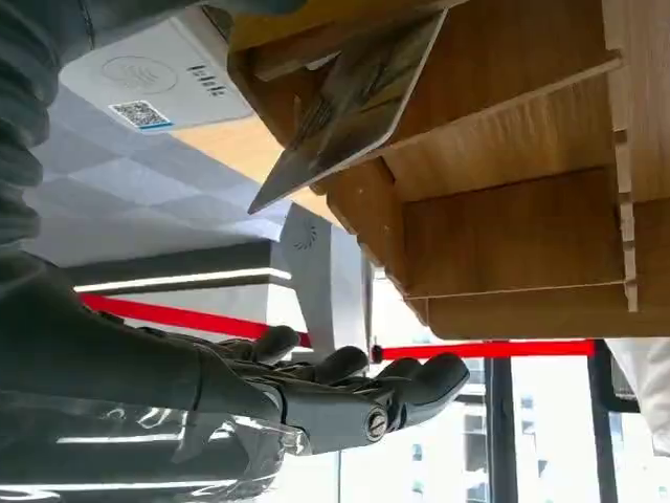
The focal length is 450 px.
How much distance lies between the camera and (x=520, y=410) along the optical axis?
3.205 metres

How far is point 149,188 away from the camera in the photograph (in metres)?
2.377

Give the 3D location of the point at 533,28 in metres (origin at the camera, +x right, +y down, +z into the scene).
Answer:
(0.057, -0.064, 0.128)

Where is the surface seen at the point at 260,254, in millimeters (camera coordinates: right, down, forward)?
(-556, 20, 3396)

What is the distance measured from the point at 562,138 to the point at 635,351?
792 mm

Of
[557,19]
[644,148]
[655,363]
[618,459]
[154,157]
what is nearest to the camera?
[557,19]

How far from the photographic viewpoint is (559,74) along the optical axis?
12.1cm

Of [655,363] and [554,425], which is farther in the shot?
[554,425]

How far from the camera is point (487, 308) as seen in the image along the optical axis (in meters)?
0.231

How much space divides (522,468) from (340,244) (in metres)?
2.649

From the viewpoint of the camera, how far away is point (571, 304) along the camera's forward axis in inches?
8.33

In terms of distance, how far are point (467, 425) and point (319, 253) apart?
2.788 metres

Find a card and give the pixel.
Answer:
(351, 105)

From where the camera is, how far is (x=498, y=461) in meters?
3.157

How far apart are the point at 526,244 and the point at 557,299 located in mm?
34

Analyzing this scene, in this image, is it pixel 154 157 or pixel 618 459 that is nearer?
pixel 154 157

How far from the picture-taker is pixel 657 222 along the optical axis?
0.202 meters

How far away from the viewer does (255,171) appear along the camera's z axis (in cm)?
37.9
